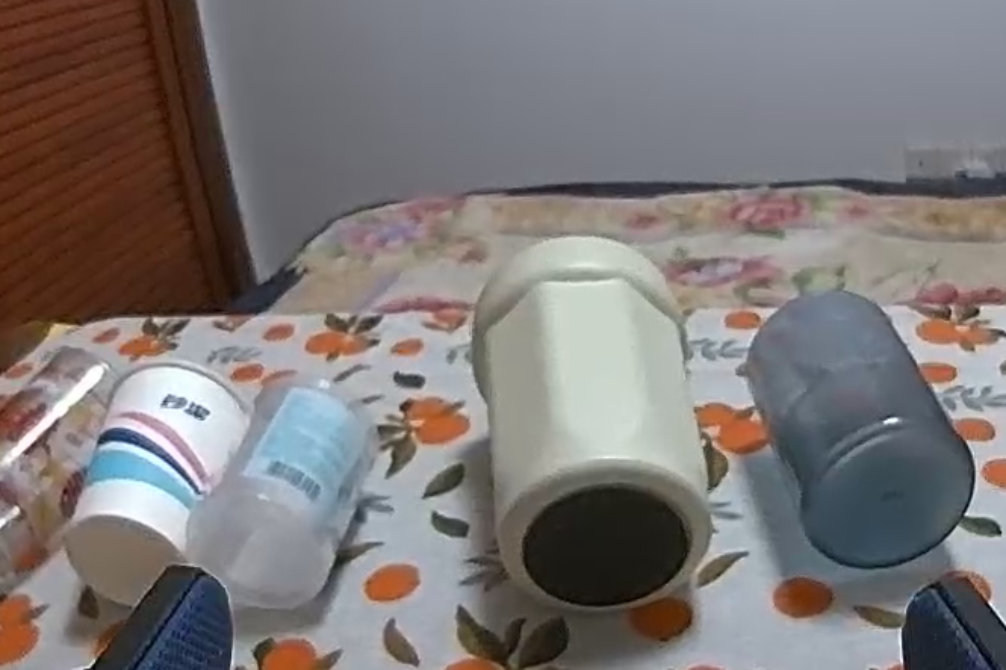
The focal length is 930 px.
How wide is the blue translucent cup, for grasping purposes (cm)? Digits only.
5.8
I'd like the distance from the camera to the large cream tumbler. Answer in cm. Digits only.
27.9
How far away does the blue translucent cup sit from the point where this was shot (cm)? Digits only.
28.7
